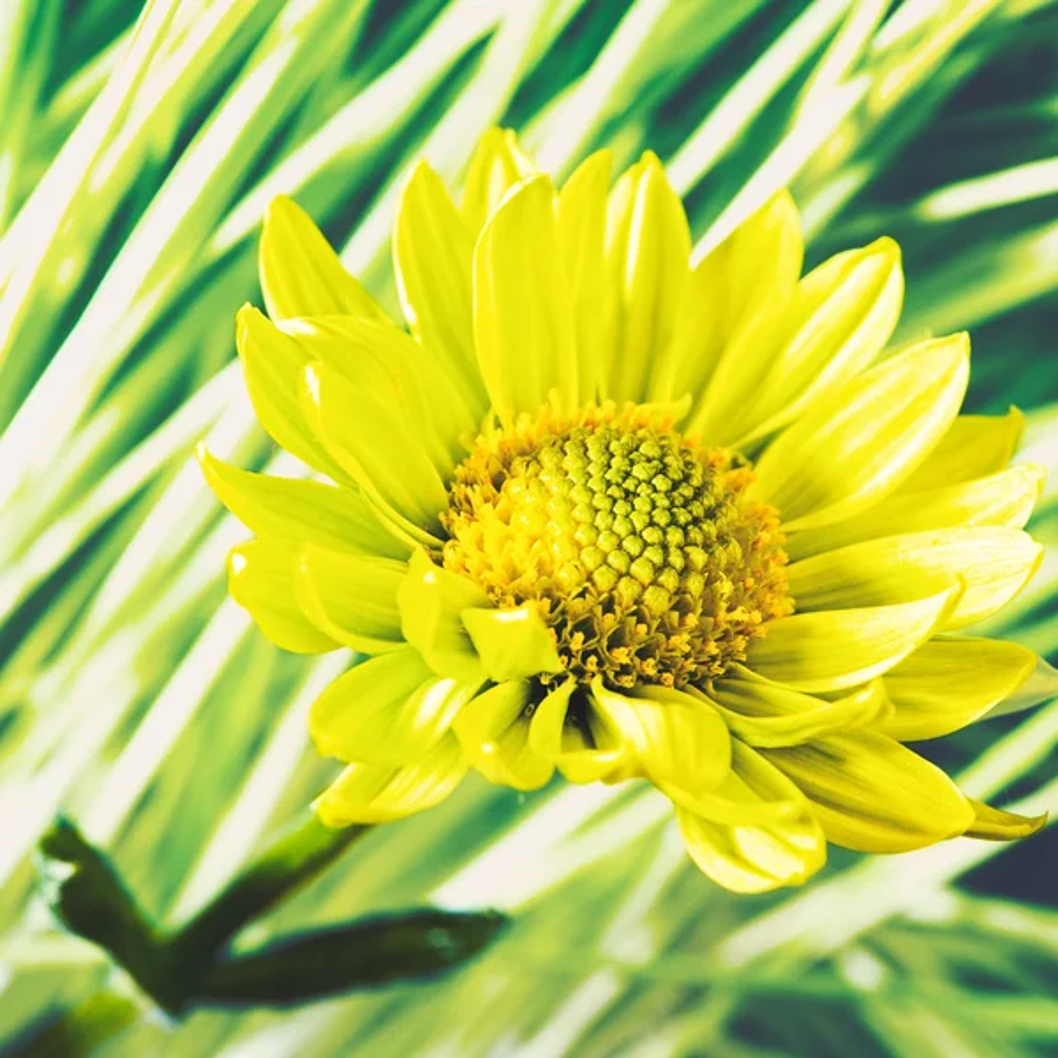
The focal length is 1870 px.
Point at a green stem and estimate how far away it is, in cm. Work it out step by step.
Location: (260, 889)
Endpoints: (171, 958), (369, 827)
Size in the image = sqrt((369 - 171)**2 + (958 - 827)**2) = 237 px
Actual size ~ 1.5 cm
Depth = focal length * actual size / size in the image = 1870 * 1.5 / 237 = 11.8 cm
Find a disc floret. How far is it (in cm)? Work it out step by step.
Location: (621, 543)
Endpoints: (459, 469), (783, 614)
Size in the image = sqrt((783 - 459)**2 + (614 - 469)**2) = 355 px
Actual size ~ 2.2 cm
Depth = focal length * actual size / size in the image = 1870 * 2.2 / 355 = 11.6 cm
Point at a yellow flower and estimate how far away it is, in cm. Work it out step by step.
Location: (632, 519)
Endpoints: (244, 335), (1013, 688)
Size in the image = sqrt((1013 - 244)**2 + (688 - 335)**2) = 846 px
Actual size ~ 5.2 cm
Depth = focal length * actual size / size in the image = 1870 * 5.2 / 846 = 11.5 cm
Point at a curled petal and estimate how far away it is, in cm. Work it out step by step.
Location: (875, 792)
Endpoints: (762, 752), (968, 826)
Size in the image = sqrt((968 - 762)**2 + (826 - 752)**2) = 219 px
Actual size ~ 1.3 cm
Depth = focal length * actual size / size in the image = 1870 * 1.3 / 219 = 11.1 cm
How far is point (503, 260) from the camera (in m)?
0.115
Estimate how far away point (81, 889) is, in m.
0.116
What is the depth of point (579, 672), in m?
0.113
